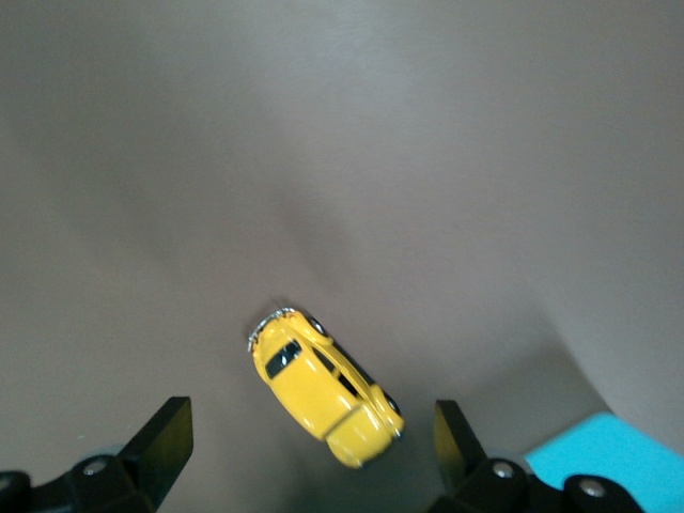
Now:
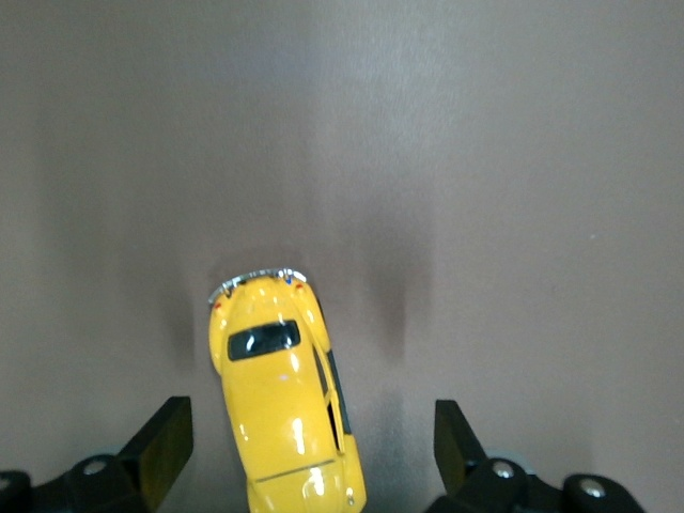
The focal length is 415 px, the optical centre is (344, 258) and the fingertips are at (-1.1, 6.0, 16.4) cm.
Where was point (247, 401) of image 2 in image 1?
[292, 397]
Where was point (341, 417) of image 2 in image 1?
[362, 376]
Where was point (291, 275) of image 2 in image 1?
[284, 311]
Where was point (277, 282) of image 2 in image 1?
[278, 320]
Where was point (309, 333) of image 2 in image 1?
[307, 342]
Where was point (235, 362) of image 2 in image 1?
[274, 379]
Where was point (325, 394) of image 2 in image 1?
[332, 371]
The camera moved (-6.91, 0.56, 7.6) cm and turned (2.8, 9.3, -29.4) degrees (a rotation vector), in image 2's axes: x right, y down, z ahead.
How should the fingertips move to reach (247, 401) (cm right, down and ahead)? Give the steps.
In image 1: (292, 397)
Lens distortion: small
Corrected for the turn = (292, 397) rotated by (-2.8, -9.3, 29.4) degrees = (151, 362)
Shift in x = 151 - 247 = -96 px
Pixels from centre = 151 - 344 = -193 px
Depth = (focal length · move right - pixels from centre · move ahead) / shift = (415 · (-6.91) - (-193) · 7.6) / (-96) = (-2867.65 - (-1466.8)) / (-96) = -1400.85 / (-96) = 14.6 cm
Right of the camera = (x - centre x) · depth / focal length = (247 - 344) · 14.6 / 415 = -3.4 cm
Down from the camera = (y - centre y) · depth / focal length = (401 - 258) · 14.6 / 415 = 5.0 cm
From the fingertips = (right, down, depth) - fingertips = (-3.4, 5.0, 14.6) - (-1.1, 6.0, 16.4) = (-2.3, -1.0, -1.8) cm
Between the fingers? maybe
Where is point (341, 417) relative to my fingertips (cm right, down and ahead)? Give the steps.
In image 1: (362, 376)
Lens distortion: small
Corrected for the turn = (362, 376) rotated by (-2.8, -9.3, 29.4) degrees = (229, 376)
Shift in x = 229 - 341 = -112 px
Pixels from centre = 229 - 344 = -115 px
Depth = (focal length · move right - pixels from centre · move ahead) / shift = (415 · (-6.91) - (-115) · 7.6) / (-112) = (-2867.65 - (-874)) / (-112) = -1993.65 / (-112) = 17.8 cm
Right of the camera = (x - centre x) · depth / focal length = (341 - 344) · 17.8 / 415 = -0.1 cm
Down from the camera = (y - centre y) · depth / focal length = (417 - 258) · 17.8 / 415 = 6.8 cm
From the fingertips = (right, down, depth) - fingertips = (-0.1, 6.8, 17.8) - (-1.1, 6.0, 16.4) = (1.0, 0.8, 1.4) cm
Between the fingers? maybe
